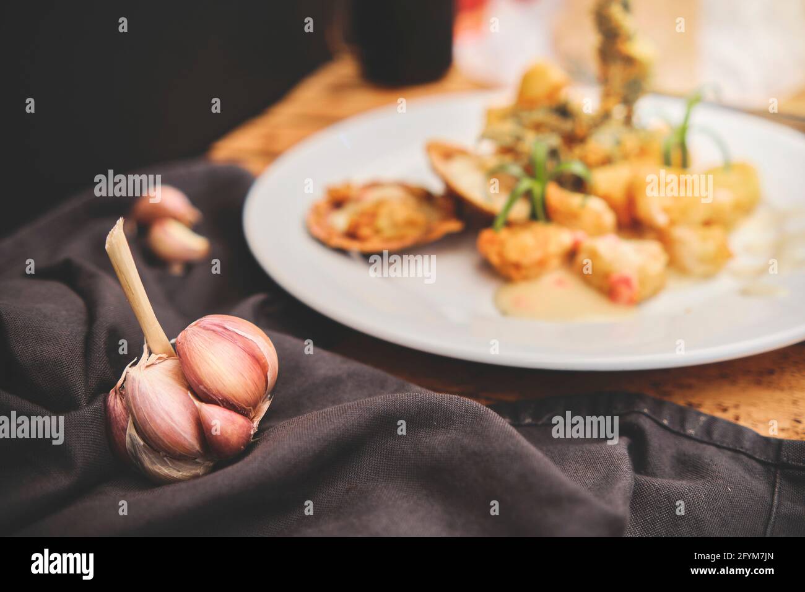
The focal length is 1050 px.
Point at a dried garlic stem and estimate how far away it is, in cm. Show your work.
Location: (135, 291)
Endpoints: (111, 230), (169, 355)
Apparent span = √((169 - 111)² + (355 - 230)²) = 138 px
Physical span ≈ 3.9 cm
Depth = focal length · physical span / apparent span = 1050 · 3.9 / 138 = 29.7 cm
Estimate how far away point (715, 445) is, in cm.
31.8
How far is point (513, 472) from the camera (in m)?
0.28
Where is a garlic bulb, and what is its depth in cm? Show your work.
Location: (169, 393)
Endpoints: (121, 219), (205, 473)
Apparent span = √((205 - 121)² + (473 - 219)²) = 268 px
Physical span ≈ 7.5 cm
Depth = focal length · physical span / apparent span = 1050 · 7.5 / 268 = 29.4 cm
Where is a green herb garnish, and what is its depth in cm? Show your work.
Location: (535, 181)
Endpoints: (491, 225), (579, 160)
Apparent span = √((579 - 491)² + (225 - 160)²) = 109 px
Physical span ≈ 4.4 cm
Depth = focal length · physical span / apparent span = 1050 · 4.4 / 109 = 42.4 cm
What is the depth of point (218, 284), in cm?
40.6
